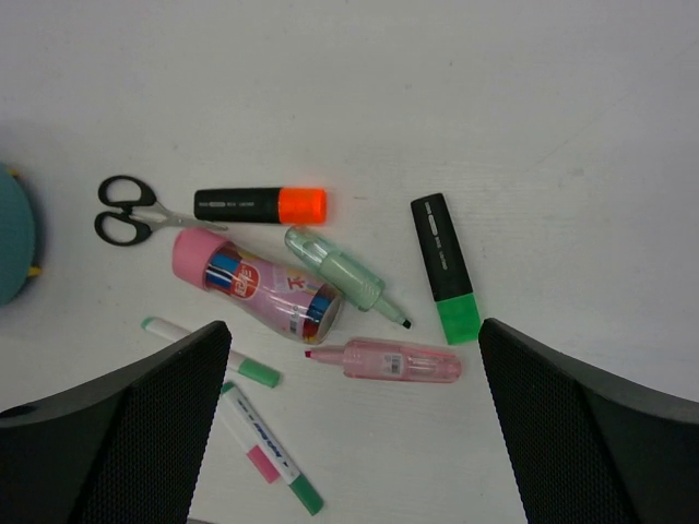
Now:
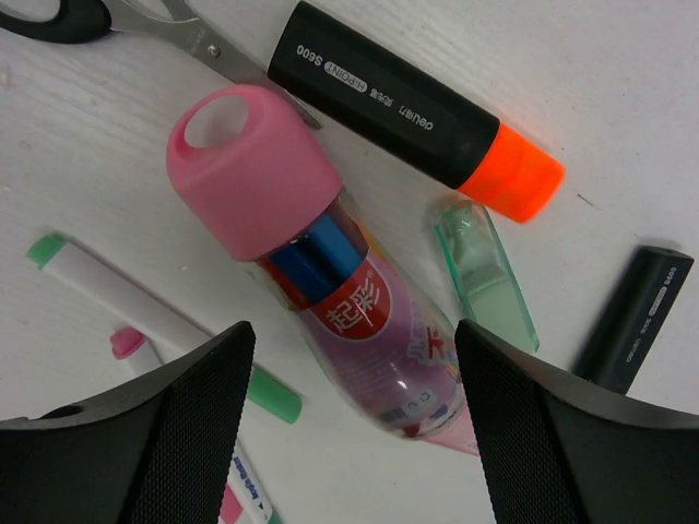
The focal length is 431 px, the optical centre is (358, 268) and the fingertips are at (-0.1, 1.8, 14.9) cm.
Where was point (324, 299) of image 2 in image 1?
[230, 286]
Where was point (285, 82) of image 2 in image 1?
[203, 217]
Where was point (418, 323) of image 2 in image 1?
[280, 277]
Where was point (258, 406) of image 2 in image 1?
[246, 377]
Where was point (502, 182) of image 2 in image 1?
[294, 210]
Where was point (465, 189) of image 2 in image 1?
[282, 221]
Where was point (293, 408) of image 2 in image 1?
[270, 376]
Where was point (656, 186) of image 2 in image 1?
[393, 171]
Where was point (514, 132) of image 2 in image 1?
[288, 188]
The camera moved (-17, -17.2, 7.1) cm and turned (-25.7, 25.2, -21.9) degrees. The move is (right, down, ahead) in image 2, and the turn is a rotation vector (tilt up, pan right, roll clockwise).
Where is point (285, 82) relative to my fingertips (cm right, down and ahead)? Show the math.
Same point in image 1: (203, 217)
Lens distortion: small
With the camera's turn undone = (203, 217) rotated by (25.7, -25.2, 21.9) degrees = (-51, -221)
Disparity in x = -51 − 285 = -336 px
Pixels from centre = -51 − 358 = -409 px
Depth = (focal length × move right − pixels from centre × move ahead) / disparity = (431 × (-17) − (-409) × 7.1) / (-336) = (-7327 − (-2903.9)) / (-336) = -4423.1 / (-336) = 13.2 cm
Right of the camera = (x − centre x) × depth / focal length = (285 − 358) × 13.2 / 431 = -2.2 cm
Down from the camera = (y − centre y) × depth / focal length = (82 − 268) × 13.2 / 431 = -5.7 cm
From the fingertips = (right, down, depth) − fingertips = (-2.2, -5.7, 13.2) − (-0.1, 1.8, 14.9) = (-2.1, -7.5, -1.7) cm
Between the fingers? no
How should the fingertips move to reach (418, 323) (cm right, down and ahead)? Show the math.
Same point in image 1: (280, 277)
Lens distortion: small
With the camera's turn undone = (280, 277) rotated by (25.7, -25.2, 21.9) degrees = (75, -38)
Disparity in y = -38 − 323 = -361 px
Pixels from centre = -38 − 268 = -306 px
Depth = (focal length × move down − pixels from centre × move ahead) / disparity = (431 × (-17.2) − (-306) × 7.1) / (-361) = (-7413.2 − (-2172.6)) / (-361) = -5240.6 / (-361) = 14.5 cm
Right of the camera = (x − centre x) × depth / focal length = (418 − 358) × 14.5 / 431 = 2.0 cm
Down from the camera = (y − centre y) × depth / focal length = (323 − 268) × 14.5 / 431 = 1.9 cm
From the fingertips = (right, down, depth) − fingertips = (2.0, 1.9, 14.5) − (-0.1, 1.8, 14.9) = (2.1, 0.1, -0.4) cm
Between the fingers? maybe
